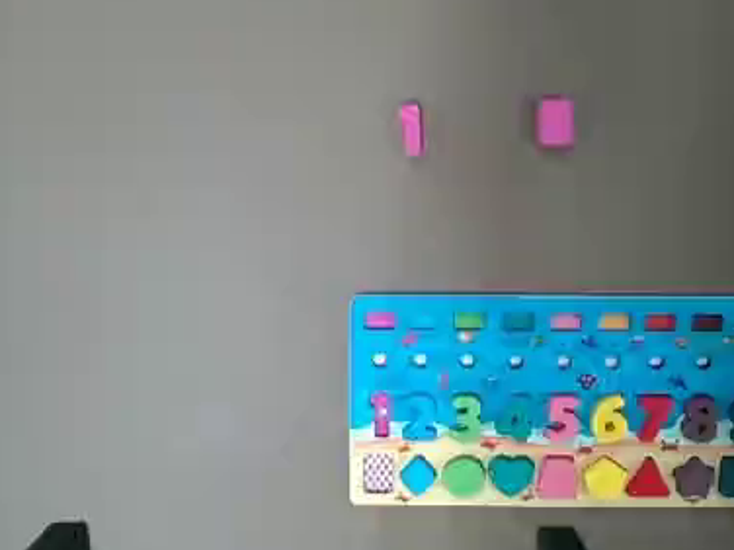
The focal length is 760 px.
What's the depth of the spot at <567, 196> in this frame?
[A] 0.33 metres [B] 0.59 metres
B
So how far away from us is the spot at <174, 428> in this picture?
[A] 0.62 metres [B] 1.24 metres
A
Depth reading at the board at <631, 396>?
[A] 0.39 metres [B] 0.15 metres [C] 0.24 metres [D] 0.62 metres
D
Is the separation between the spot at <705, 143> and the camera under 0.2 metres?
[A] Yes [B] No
B
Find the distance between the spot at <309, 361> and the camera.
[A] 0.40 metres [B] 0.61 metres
B
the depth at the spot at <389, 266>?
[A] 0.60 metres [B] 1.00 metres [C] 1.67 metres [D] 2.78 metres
A
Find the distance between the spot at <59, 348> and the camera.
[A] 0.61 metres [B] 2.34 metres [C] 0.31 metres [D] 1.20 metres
A
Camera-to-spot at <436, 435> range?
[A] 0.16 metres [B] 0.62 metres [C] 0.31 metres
B
